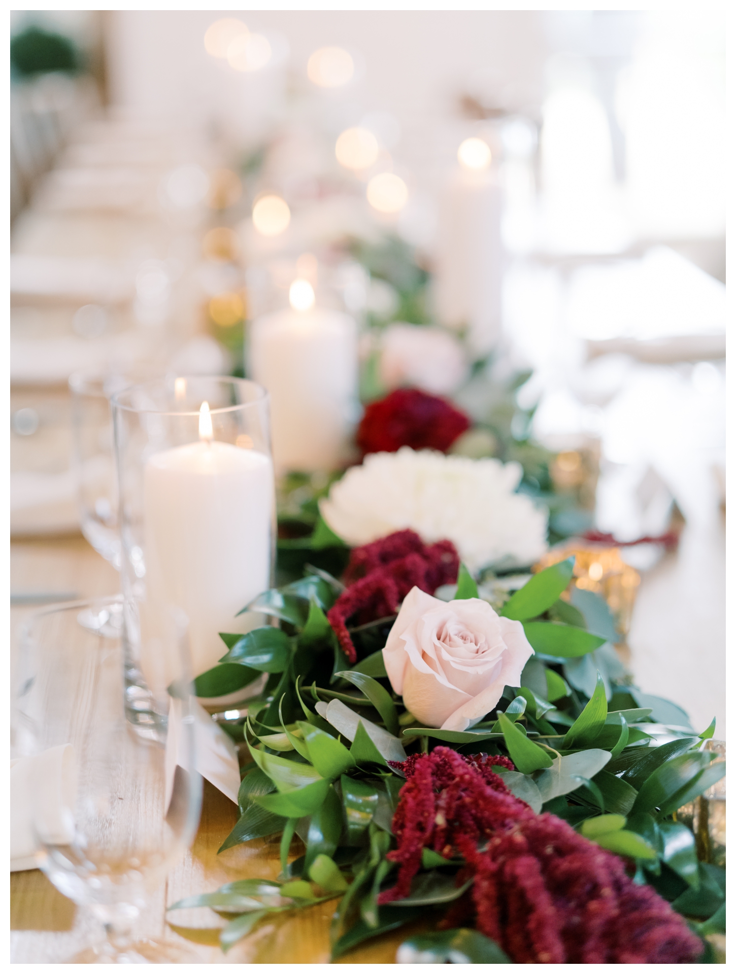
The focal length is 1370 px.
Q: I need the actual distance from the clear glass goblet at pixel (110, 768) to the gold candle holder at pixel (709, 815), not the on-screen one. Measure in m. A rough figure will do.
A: The actual distance between the clear glass goblet at pixel (110, 768) and the gold candle holder at pixel (709, 815) is close to 0.30 m.
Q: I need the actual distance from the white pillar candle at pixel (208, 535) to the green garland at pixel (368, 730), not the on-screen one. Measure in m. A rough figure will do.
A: The actual distance between the white pillar candle at pixel (208, 535) and the green garland at pixel (368, 730) is close to 0.17 m.
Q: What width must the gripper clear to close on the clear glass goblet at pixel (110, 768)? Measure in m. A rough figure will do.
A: For the clear glass goblet at pixel (110, 768), the width is 0.08 m.
